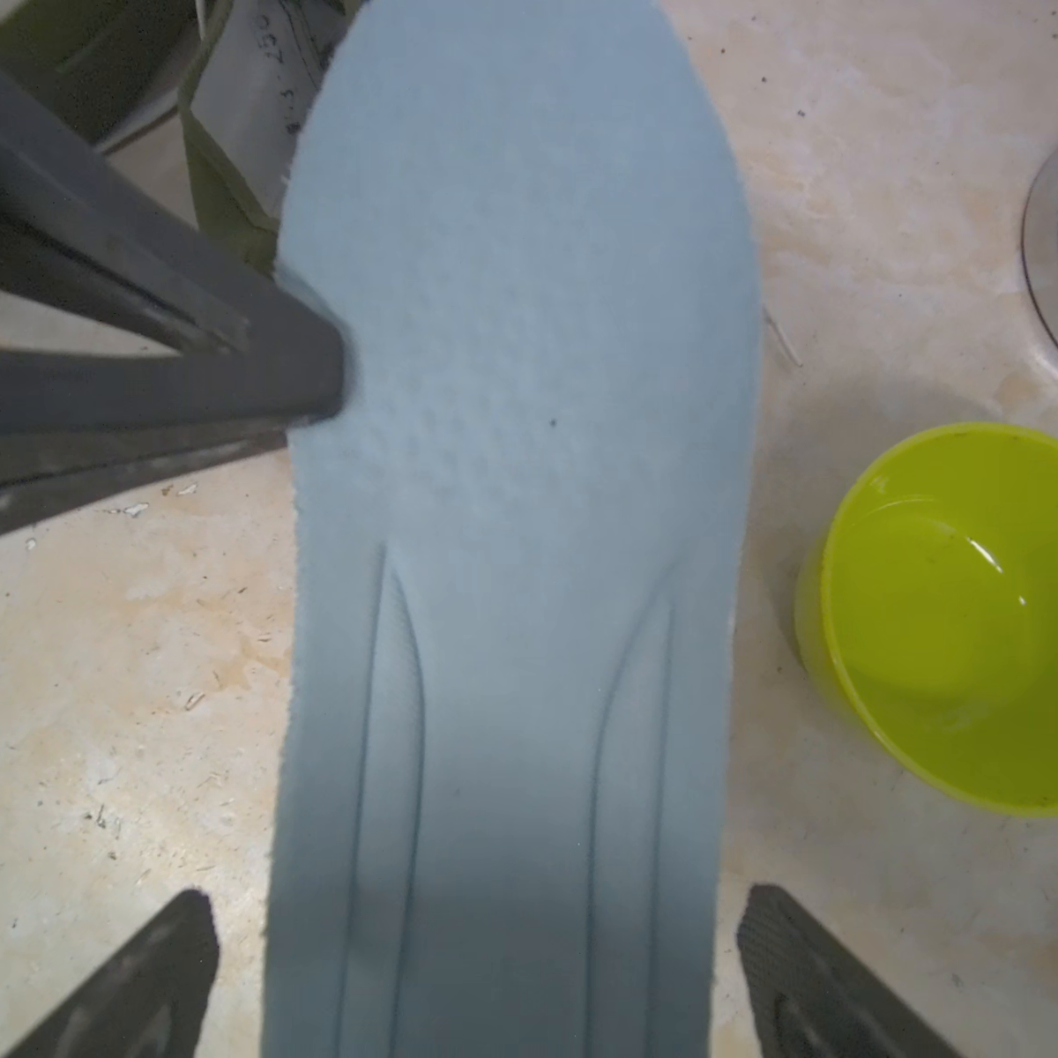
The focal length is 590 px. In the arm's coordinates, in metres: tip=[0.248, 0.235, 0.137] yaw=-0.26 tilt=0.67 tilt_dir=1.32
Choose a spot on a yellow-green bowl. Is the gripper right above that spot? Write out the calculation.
Yellow-green bowl: at (1001, 622)
Where the gripper would land: (486, 897)
Error right in the image ~ 0.189 m
Error up in the image ~ 0.055 m
Image right, in the arm's axes = (cos(yaw), sin(yaw)) = (cos(-0.26), sin(-0.26)) = (0.966, -0.257)
Image up, in the arm's axes = (-sin(yaw), cos(yaw)) = (0.257, 0.966)
Move = error right * image right + error up * image up = 0.189 * (0.966, -0.257) + 0.055 * (0.257, 0.966) = (0.197, 0.005) m
Goal = tip + move = (0.248, 0.235) + (0.197, 0.005) = (0.445, 0.240) m
Length of the move = sqrt(0.197**2 + 0.005**2) = 0.197 m
Lined up (within 0.02 m)? 0.197 >= 0.02, so no
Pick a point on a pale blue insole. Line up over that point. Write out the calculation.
Pale blue insole: at (515, 457)
Where the gripper would land: (486, 897)
Error right in the image ~ 0.005 m
Error up in the image ~ 0.062 m
Image right, in the arm's axes = (cos(yaw), sin(yaw)) = (cos(-0.26), sin(-0.26)) = (0.966, -0.257)
Image up, in the arm's axes = (-sin(yaw), cos(yaw)) = (0.257, 0.966)
Move = error right * image right + error up * image up = 0.005 * (0.966, -0.257) + 0.062 * (0.257, 0.966) = (0.021, 0.059) m
Goal = tip + move = (0.248, 0.235) + (0.021, 0.059) = (0.269, 0.294) m
Length of the move = sqrt(0.021**2 + 0.059**2) = 0.063 m
Lined up to begin with (within 0.02 m)? 0.063 >= 0.02, so no
